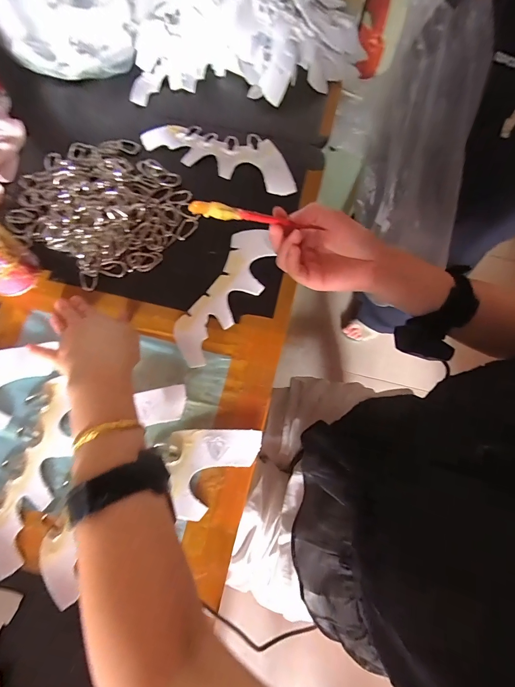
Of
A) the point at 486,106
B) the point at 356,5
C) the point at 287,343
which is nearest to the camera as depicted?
the point at 486,106

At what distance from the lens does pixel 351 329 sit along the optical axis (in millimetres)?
1129

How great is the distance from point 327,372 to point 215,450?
83.8 centimetres

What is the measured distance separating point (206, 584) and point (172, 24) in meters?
0.718

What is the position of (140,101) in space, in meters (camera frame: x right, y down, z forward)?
(-0.178, -0.368, 0.480)

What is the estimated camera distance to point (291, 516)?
16.97 inches

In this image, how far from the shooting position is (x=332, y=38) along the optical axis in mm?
467

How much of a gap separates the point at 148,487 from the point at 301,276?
0.783 feet

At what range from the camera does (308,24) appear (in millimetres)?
446

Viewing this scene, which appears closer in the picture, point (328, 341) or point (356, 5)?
point (356, 5)

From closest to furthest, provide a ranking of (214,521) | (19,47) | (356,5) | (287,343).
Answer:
1. (214,521)
2. (19,47)
3. (356,5)
4. (287,343)

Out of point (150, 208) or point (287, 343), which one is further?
point (287, 343)

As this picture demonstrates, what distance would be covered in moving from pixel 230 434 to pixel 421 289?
0.843ft

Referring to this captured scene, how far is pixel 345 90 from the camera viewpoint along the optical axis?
51.7 cm

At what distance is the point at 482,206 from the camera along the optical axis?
540 millimetres

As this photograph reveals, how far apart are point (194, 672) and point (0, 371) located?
355mm

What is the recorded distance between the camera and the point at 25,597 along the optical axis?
30.3 centimetres

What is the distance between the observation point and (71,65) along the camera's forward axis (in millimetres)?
473

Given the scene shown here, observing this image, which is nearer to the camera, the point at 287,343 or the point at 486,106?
the point at 486,106

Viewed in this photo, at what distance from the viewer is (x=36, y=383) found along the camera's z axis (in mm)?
360

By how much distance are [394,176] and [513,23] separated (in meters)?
0.181

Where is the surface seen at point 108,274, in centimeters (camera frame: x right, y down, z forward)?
(-18.9, -8.7, 39.9)

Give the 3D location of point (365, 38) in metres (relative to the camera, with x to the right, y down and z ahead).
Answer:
(0.446, -1.260, 1.301)
